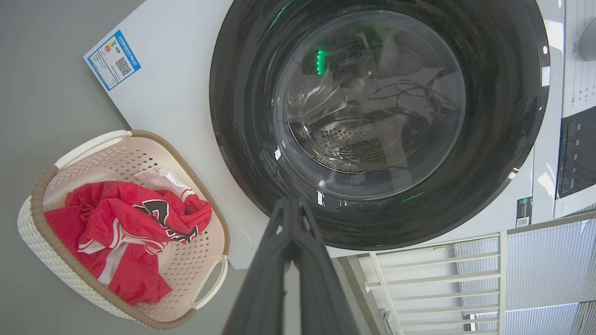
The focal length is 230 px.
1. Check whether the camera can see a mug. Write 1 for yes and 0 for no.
0
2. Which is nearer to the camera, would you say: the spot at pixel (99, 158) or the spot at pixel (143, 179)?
The spot at pixel (99, 158)
